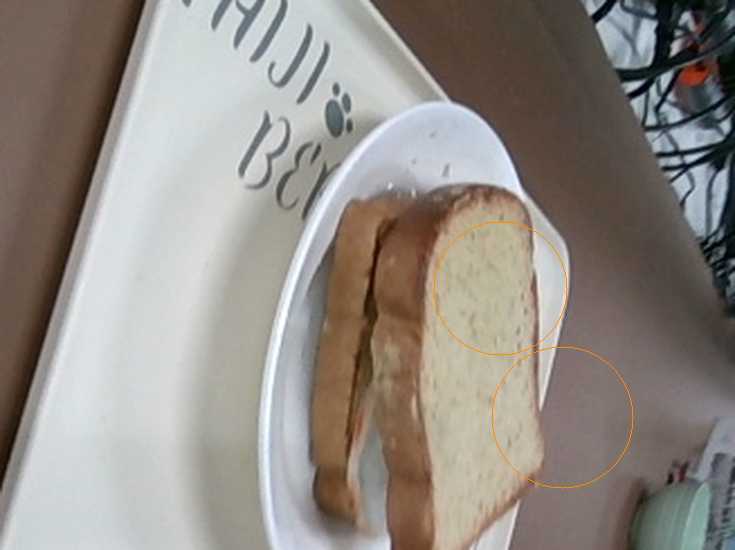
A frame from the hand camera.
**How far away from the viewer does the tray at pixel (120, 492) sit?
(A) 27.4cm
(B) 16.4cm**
A

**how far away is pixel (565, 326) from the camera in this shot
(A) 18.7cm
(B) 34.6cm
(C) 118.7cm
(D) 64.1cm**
D

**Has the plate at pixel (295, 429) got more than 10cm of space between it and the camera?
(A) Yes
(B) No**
A

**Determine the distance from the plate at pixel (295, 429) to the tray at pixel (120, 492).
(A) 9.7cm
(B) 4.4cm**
A

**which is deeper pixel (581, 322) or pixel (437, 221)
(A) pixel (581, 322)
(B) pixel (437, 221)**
A

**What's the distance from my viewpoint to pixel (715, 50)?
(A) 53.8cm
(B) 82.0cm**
B

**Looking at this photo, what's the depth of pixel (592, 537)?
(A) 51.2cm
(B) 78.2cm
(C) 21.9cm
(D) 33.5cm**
B

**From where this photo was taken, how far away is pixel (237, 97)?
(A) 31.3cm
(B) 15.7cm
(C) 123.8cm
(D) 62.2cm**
A

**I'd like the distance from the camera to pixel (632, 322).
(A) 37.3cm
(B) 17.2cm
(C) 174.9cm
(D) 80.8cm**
D

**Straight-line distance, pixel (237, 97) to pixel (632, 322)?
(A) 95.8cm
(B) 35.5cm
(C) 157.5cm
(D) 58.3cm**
D

